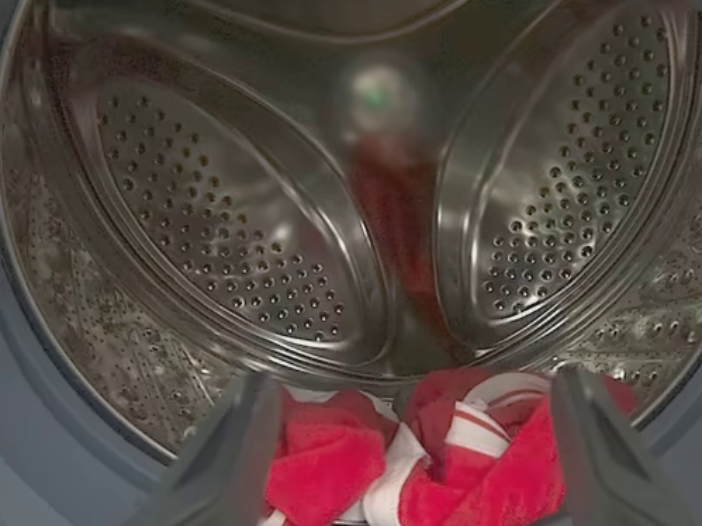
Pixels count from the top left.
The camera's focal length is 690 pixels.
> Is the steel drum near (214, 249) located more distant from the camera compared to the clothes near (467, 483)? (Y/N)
Y
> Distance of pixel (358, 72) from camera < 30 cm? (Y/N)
N
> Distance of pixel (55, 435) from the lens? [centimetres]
27.4 cm
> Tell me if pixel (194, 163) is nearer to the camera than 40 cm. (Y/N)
N
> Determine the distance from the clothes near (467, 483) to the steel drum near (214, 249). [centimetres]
35.9 cm
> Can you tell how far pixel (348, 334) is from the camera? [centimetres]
61.5 cm
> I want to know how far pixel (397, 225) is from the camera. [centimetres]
57.3 cm
